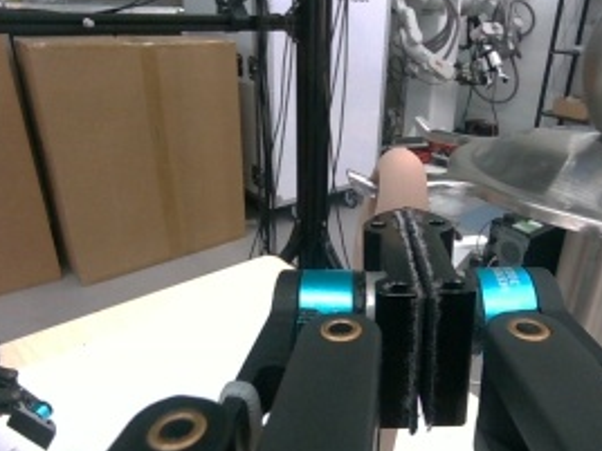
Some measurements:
Give the depth of the surface at (398, 7) relative to the camera. Tell me briefly. -> 8.9 ft or so.
Work out which of the surface at (239, 57) and the surface at (28, 131) is closer to the camera. Tell me briefly. -> Looks like the surface at (28, 131).
Is the surface at (48, 324) farther from the camera than the surface at (400, 295)? (yes/no) -> Yes
Need the farther of the surface at (41, 140) and the surface at (203, 173) from the camera. Tell me briefly. -> The surface at (203, 173) is further.
